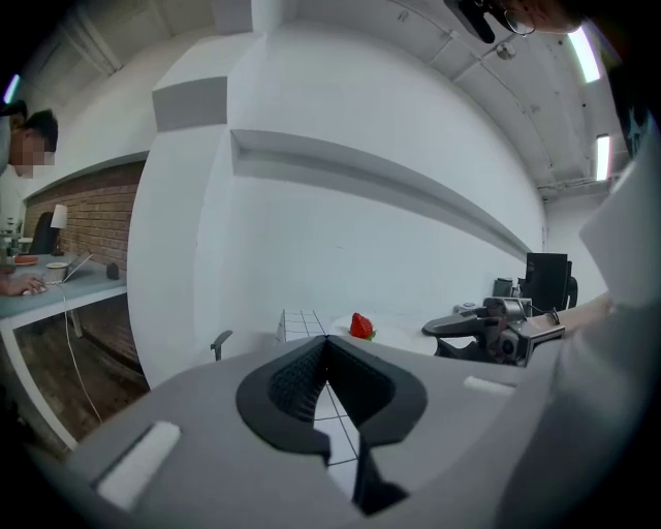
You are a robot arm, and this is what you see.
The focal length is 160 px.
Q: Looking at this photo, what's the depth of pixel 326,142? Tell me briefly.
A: Measured from the camera, pixel 326,142 is 547 mm away.
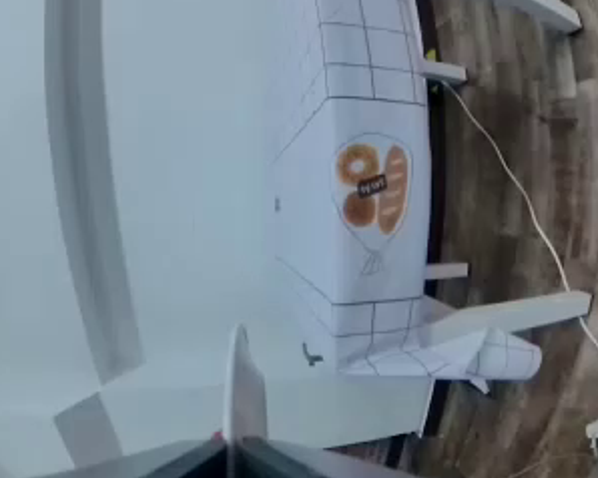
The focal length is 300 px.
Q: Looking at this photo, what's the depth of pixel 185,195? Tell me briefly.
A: Measured from the camera, pixel 185,195 is 912 mm away.
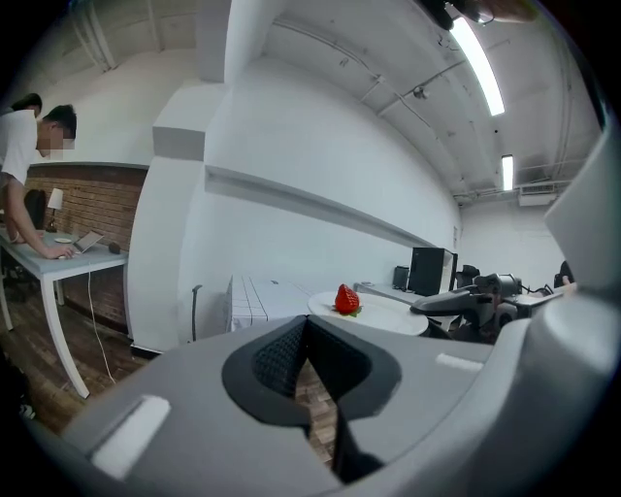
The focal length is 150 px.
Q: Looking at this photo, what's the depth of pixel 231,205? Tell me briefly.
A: Measured from the camera, pixel 231,205 is 882 mm away.
